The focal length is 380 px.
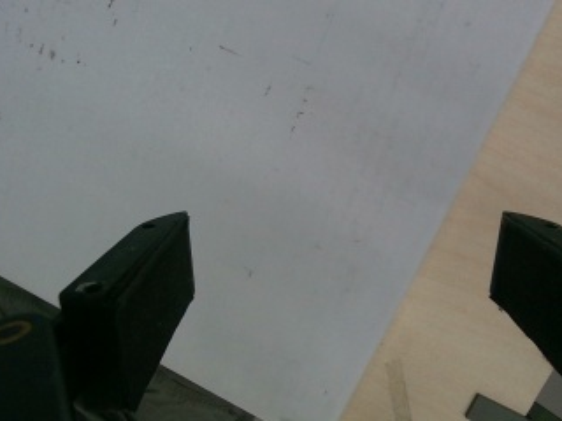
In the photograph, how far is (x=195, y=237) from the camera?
0.944 feet

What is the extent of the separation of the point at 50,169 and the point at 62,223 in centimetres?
4.4

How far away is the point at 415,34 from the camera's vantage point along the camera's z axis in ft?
0.786

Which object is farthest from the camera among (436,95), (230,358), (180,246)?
(230,358)

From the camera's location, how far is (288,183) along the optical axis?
0.879ft

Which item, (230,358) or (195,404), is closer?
(230,358)

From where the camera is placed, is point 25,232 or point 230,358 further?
point 25,232

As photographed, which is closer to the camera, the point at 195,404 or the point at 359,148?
the point at 359,148

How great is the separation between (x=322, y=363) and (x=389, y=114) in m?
0.182

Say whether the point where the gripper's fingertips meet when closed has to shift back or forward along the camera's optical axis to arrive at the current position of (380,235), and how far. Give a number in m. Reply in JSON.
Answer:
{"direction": "forward", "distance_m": 0.146}

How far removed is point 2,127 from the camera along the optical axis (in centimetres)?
31.7

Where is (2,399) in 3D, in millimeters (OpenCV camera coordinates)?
(-36, 24, 51)

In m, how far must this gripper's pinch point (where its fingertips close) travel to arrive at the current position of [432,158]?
0.162

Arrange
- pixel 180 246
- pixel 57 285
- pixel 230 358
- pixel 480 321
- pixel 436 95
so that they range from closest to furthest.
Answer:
1. pixel 180 246
2. pixel 436 95
3. pixel 480 321
4. pixel 230 358
5. pixel 57 285

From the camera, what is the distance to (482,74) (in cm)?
23.3

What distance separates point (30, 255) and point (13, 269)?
2.1 centimetres

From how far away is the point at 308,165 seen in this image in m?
0.263

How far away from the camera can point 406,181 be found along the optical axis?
250 mm

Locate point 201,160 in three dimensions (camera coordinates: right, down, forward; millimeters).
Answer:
(-57, -36, 281)

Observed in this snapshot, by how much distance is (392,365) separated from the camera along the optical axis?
0.924ft

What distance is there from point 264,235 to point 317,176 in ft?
0.187

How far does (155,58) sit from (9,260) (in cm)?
20.6

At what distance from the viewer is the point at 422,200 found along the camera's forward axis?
0.249 m

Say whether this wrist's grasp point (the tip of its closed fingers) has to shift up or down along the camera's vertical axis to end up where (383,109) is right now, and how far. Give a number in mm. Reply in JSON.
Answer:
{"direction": "up", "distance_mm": 73}

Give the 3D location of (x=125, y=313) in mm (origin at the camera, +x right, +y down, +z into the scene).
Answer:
(-27, 18, 68)

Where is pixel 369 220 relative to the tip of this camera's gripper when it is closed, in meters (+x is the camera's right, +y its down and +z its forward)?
(0.044, 0.000, 0.146)

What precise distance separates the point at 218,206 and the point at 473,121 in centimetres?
18.2
